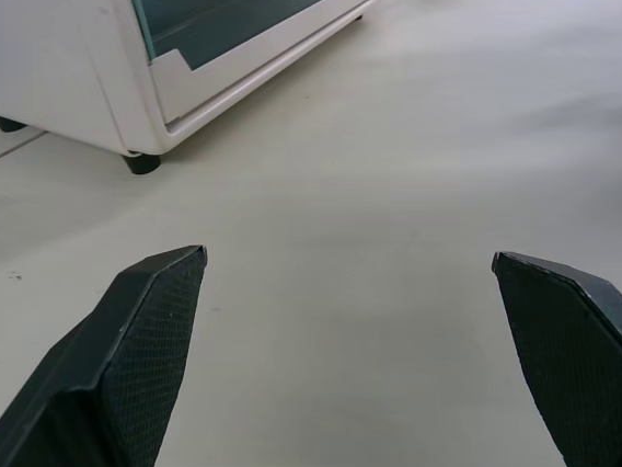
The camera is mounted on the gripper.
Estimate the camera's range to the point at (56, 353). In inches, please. 2.5 inches.
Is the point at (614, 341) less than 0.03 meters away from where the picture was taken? No.
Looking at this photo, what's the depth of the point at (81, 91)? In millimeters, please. 215 millimeters.
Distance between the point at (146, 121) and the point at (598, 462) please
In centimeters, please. 20.6 centimeters.
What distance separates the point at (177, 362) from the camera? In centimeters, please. 8.2 centimeters.
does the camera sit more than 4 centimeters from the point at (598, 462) Yes.
